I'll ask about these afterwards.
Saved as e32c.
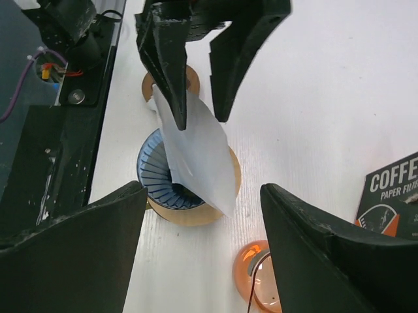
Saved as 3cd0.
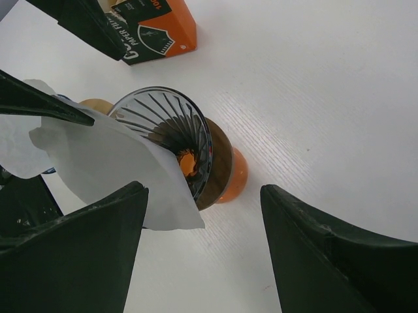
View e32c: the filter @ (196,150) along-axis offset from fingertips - 0.069 m.
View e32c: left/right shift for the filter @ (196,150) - Left: 0.008 m.
